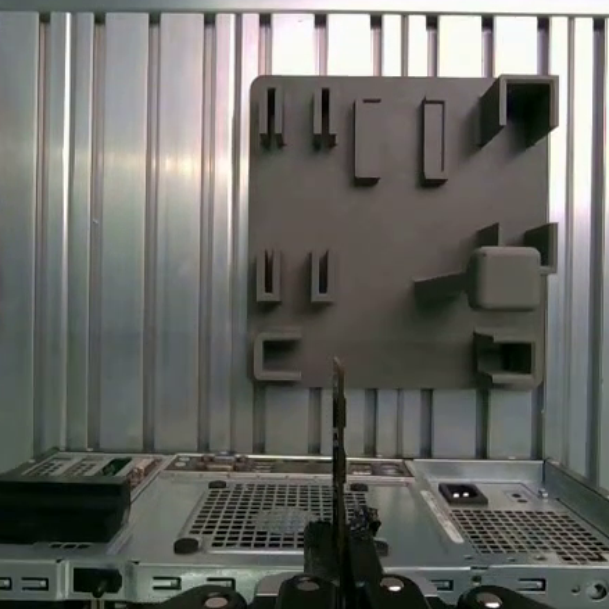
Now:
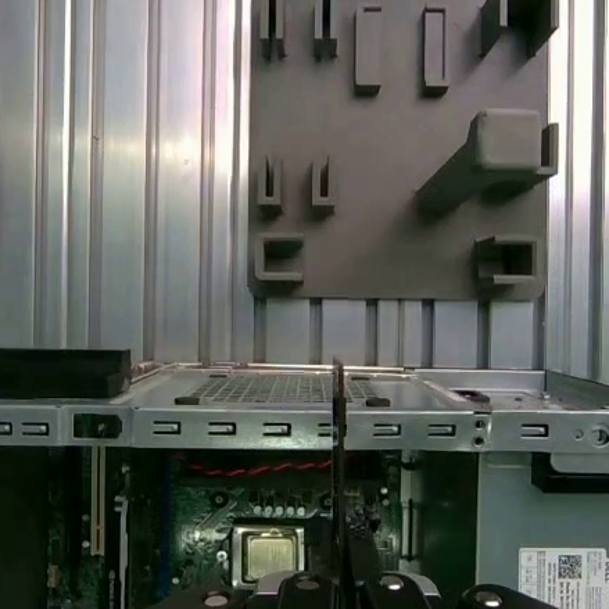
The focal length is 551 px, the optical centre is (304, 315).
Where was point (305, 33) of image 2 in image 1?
[304, 123]
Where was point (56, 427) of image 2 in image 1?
[55, 583]
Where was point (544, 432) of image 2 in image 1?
[541, 586]
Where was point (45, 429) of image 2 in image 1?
[44, 584]
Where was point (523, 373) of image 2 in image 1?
[522, 463]
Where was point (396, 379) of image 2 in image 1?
[394, 484]
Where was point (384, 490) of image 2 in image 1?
hidden
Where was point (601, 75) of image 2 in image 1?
[600, 163]
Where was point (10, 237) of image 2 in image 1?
[9, 325]
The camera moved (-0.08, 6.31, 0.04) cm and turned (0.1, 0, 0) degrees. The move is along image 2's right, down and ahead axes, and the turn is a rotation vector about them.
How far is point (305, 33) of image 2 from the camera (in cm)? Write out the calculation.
Same point in image 1: (304, 123)
Lens distortion: small
Without the rotation = (304, 123) rotated by (-0.1, 0, 0) degrees = (304, 124)
Parallax in y = 124 - 33 = 91 px
Pixels from centre = 124 - 315 = -191 px
Depth = (focal length * move down - pixels from centre * move ahead) / parallax = (551 * 6.31 - (-191) * 0.04) / 91 = (3476.81 - (-7.64)) / 91 = 3484.45 / 91 = 38.3 cm
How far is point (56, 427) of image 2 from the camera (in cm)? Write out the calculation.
Same point in image 1: (55, 583)
Lens distortion: small
Without the rotation = (55, 583) rotated by (-0.1, 0, 0) degrees = (55, 584)
Parallax in y = 584 - 427 = 157 px
Pixels from centre = 584 - 315 = 269 px
Depth = (focal length * move down - pixels from centre * move ahead) / parallax = (551 * 6.31 - 269 * 0.04) / 157 = (3476.81 - 10.76) / 157 = 3466.05 / 157 = 22.1 cm
